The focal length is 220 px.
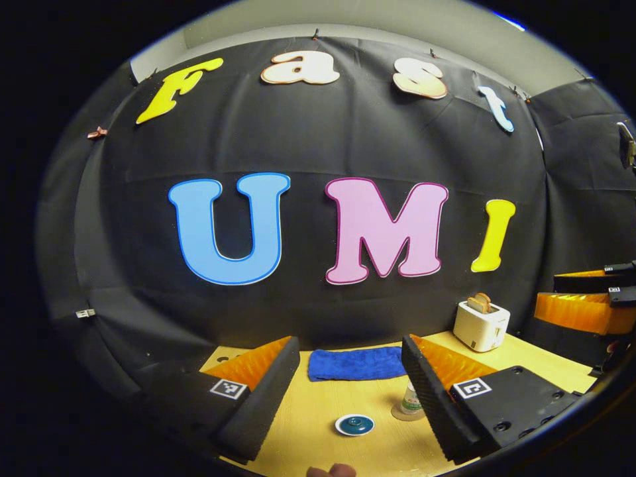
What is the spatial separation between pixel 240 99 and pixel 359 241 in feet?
1.883

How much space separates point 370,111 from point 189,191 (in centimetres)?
53.3

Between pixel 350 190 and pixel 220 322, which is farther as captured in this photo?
pixel 220 322

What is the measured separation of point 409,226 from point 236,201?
17.50 inches

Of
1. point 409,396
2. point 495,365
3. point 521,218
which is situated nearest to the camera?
point 409,396

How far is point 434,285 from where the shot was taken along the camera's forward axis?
1.933ft

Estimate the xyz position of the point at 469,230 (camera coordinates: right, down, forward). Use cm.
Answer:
(46.5, -3.0, 54.5)

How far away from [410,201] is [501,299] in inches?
26.54

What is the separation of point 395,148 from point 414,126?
4.44 inches

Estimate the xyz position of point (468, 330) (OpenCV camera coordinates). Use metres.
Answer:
(0.510, 0.367, 0.543)

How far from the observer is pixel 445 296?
60.7cm

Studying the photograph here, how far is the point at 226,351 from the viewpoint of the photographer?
0.662 m

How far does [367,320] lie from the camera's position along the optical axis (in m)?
0.609

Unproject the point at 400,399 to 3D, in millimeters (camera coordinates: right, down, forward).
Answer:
(192, 477, 372)

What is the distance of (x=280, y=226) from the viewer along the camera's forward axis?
0.514 meters

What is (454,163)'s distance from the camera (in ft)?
1.658

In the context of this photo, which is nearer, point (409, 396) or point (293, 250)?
point (409, 396)

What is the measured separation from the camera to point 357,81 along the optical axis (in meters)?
0.463

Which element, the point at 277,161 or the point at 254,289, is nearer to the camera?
the point at 277,161

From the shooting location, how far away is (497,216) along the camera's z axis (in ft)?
1.752

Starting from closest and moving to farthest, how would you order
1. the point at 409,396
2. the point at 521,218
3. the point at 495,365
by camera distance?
the point at 409,396 → the point at 495,365 → the point at 521,218

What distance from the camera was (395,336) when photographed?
2.114 ft

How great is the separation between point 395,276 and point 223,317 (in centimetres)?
53.7
